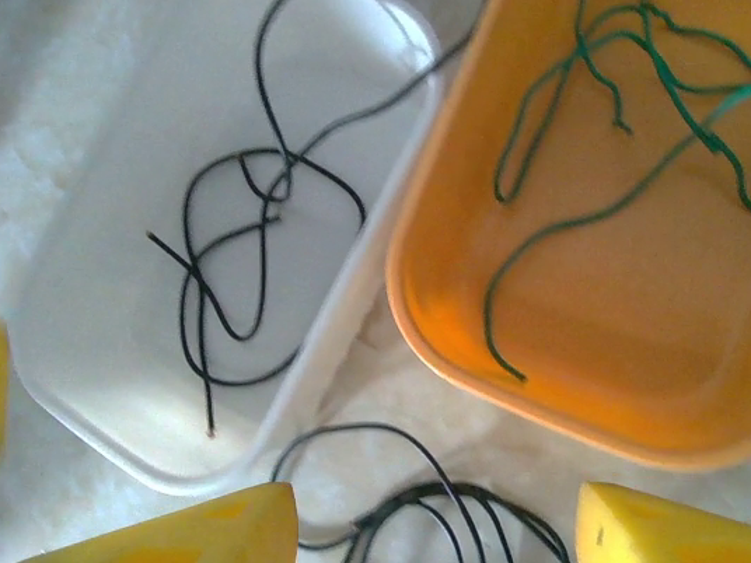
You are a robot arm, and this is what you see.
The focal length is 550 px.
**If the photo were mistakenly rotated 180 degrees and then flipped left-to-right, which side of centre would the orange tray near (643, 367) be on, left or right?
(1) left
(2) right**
2

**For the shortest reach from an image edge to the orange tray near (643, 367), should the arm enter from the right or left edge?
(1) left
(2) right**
2

